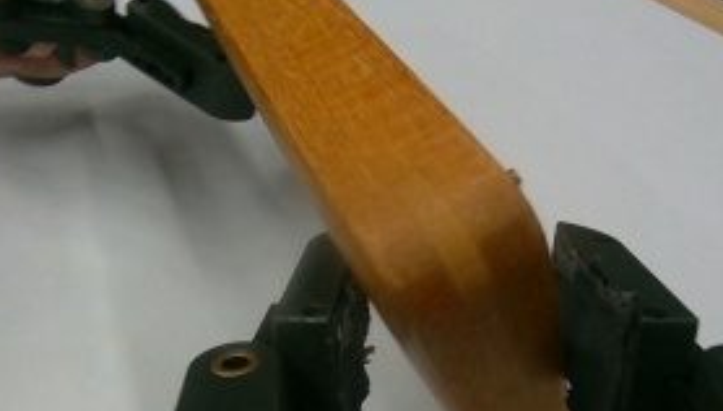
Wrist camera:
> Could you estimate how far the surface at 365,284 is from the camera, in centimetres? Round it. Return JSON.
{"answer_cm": 8}
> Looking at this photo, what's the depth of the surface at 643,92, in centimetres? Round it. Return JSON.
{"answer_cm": 29}
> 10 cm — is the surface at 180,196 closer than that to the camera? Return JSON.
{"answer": false}
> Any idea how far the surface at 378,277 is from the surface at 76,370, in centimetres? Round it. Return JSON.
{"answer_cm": 15}
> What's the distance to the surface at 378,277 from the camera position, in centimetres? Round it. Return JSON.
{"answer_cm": 7}
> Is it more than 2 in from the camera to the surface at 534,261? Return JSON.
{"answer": true}
